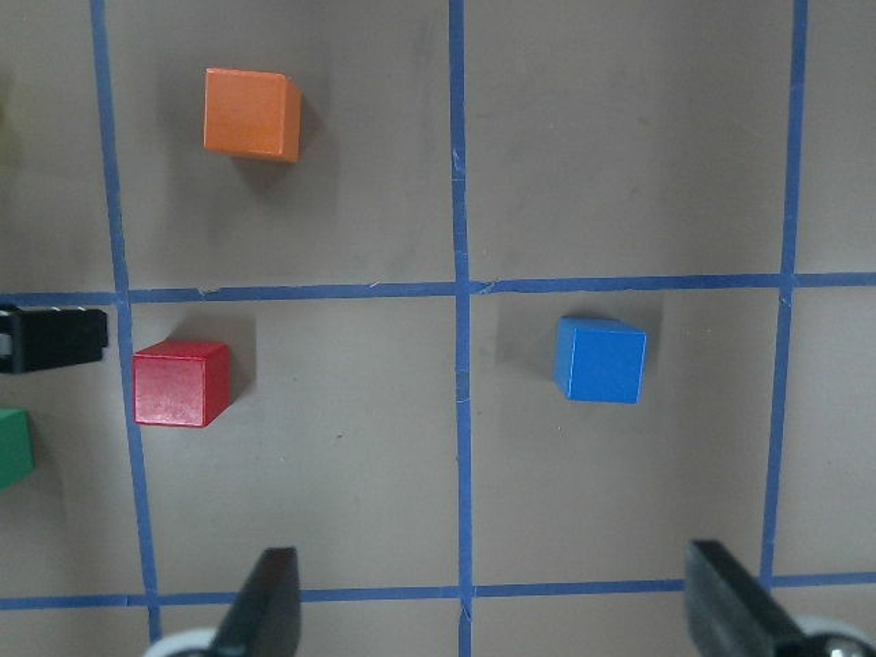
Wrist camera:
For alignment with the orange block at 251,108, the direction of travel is left.
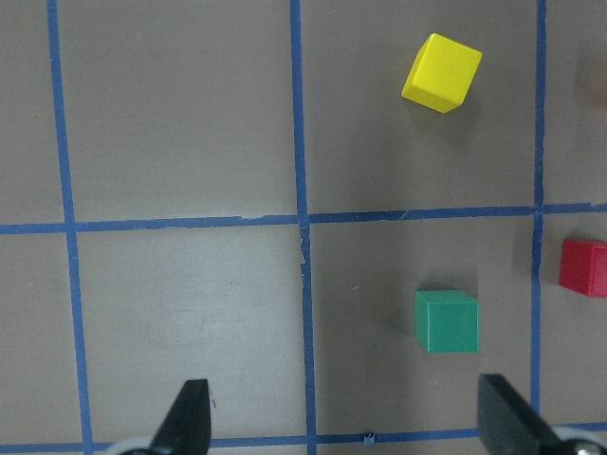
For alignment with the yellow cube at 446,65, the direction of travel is right.
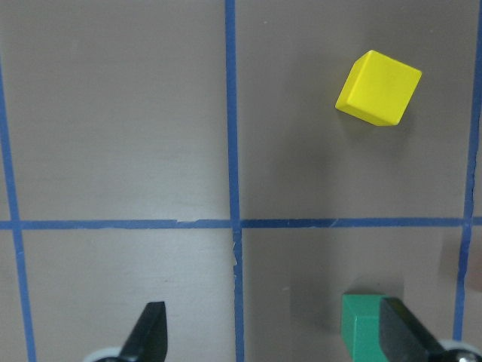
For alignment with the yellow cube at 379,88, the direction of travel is right.
